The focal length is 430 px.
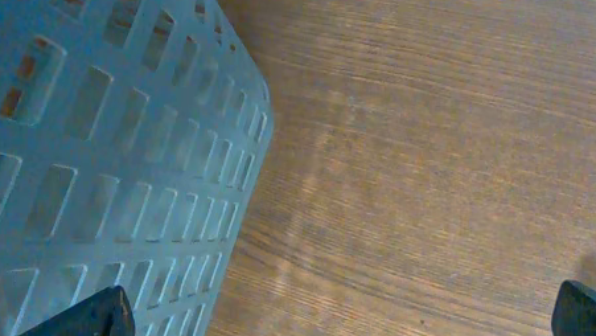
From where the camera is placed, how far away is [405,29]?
1.164ft

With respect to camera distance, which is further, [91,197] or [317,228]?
[317,228]

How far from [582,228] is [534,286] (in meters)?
0.05

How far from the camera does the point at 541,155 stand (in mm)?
300

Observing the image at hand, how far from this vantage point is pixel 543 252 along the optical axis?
0.943 ft

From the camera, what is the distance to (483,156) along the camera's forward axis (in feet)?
1.03

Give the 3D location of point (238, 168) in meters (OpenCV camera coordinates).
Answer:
(-0.041, 0.000, 0.313)

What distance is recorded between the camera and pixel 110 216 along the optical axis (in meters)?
0.19

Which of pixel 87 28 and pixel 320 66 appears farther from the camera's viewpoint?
pixel 320 66

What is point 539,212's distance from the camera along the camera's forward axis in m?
0.29

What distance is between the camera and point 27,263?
0.511 ft

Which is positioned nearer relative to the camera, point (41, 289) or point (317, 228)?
point (41, 289)

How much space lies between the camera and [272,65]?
0.39 metres

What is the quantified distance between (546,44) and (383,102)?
13.6 centimetres

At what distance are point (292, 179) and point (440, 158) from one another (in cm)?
12.1

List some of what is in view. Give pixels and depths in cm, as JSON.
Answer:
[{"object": "grey plastic basket", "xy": [82, 115], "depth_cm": 16.0}]

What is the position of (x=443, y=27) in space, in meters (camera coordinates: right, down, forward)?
(0.122, -0.118, 0.344)

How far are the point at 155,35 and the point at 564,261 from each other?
0.953 ft
